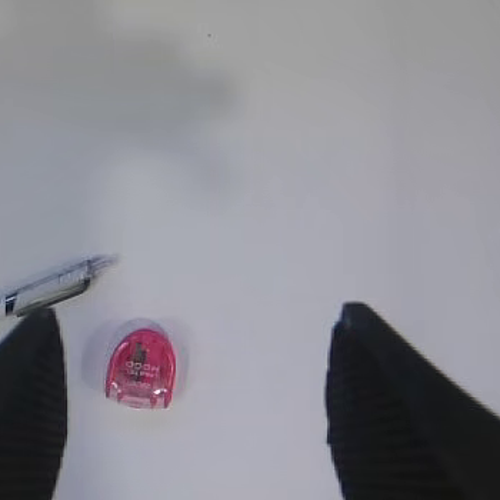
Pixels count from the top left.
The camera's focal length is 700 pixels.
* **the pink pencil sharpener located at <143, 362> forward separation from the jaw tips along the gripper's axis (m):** 0.204
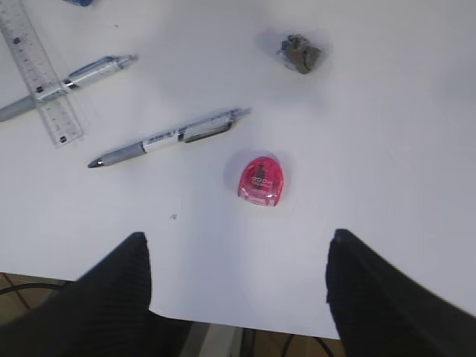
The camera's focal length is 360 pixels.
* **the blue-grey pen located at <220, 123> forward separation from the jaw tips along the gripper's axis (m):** 0.200
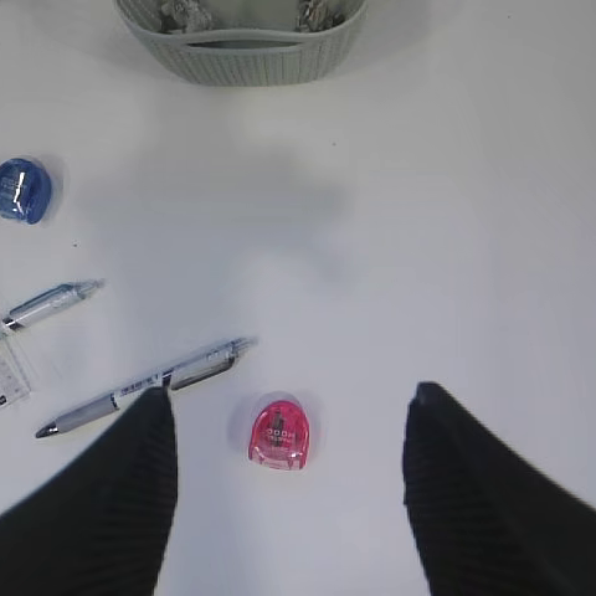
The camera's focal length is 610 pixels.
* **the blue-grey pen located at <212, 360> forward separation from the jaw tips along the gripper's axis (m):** 0.237
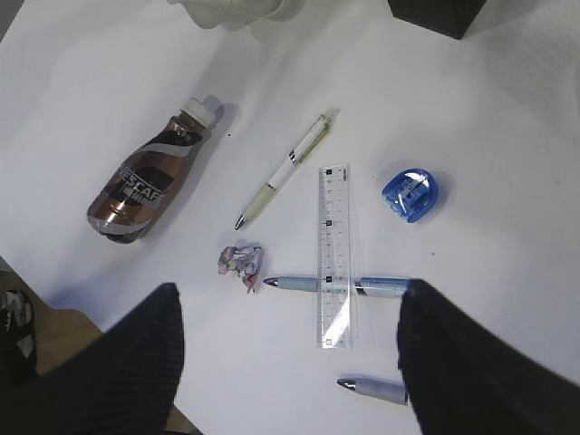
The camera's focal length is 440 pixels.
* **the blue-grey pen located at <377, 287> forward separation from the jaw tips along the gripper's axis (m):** 0.196
